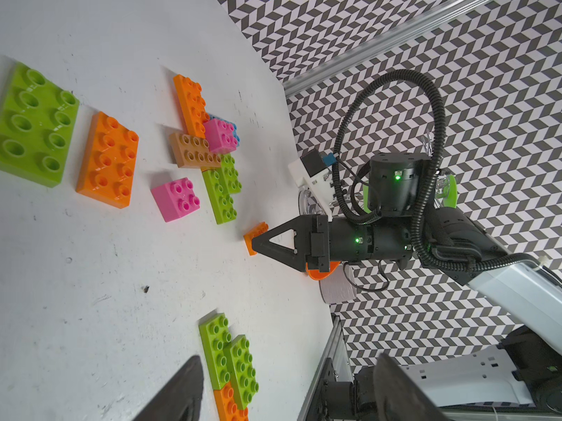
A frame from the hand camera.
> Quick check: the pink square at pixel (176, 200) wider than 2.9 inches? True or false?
False.
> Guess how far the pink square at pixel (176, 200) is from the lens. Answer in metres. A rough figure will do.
~0.22 metres.
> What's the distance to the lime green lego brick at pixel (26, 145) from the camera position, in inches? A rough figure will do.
~5 inches.
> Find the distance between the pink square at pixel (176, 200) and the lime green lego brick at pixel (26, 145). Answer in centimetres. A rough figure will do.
~10 centimetres.
